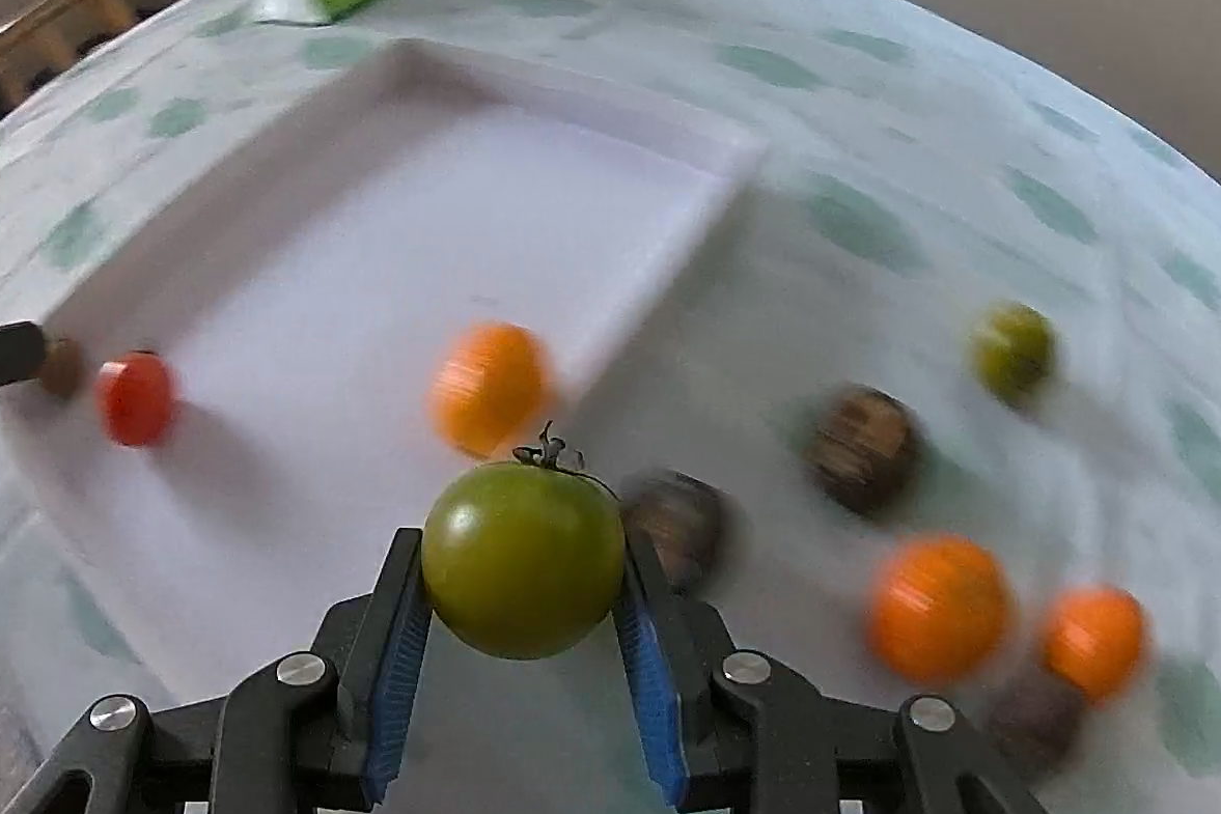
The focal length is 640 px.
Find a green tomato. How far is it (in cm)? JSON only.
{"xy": [521, 549], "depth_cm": 9.8}
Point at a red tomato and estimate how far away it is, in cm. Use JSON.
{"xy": [135, 385], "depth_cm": 19.4}
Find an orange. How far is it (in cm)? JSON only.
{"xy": [941, 605], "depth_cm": 13.0}
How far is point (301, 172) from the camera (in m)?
0.297
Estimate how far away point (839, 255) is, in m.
0.237
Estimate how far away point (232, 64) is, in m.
0.403
